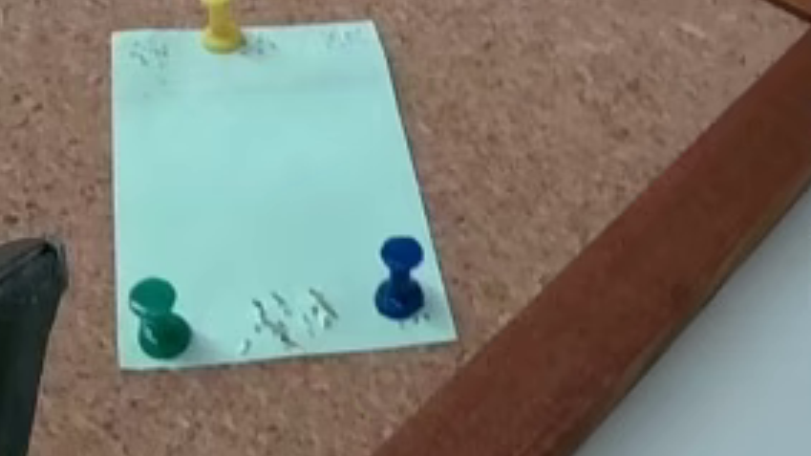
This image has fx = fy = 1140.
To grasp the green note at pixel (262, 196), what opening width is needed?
5.1 cm, roughly.
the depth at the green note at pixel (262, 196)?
Approximately 18.8 cm.
